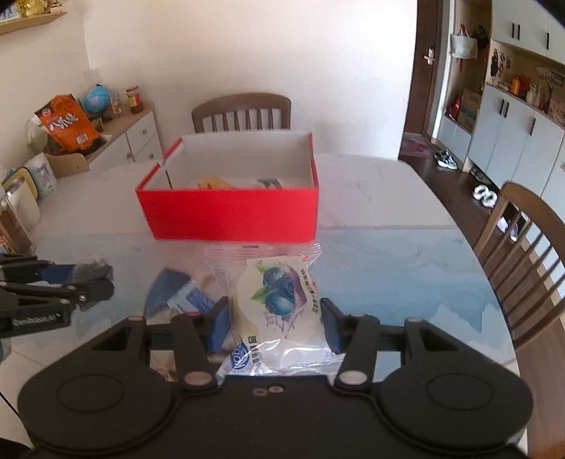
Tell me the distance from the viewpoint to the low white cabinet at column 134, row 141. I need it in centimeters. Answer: 96
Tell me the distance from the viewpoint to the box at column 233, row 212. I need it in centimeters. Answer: 37
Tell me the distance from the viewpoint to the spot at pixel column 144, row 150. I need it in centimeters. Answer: 106
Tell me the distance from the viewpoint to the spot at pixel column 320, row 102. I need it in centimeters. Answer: 111
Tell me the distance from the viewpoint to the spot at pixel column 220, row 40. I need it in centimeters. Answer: 89
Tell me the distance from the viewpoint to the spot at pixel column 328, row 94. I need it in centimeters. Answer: 108
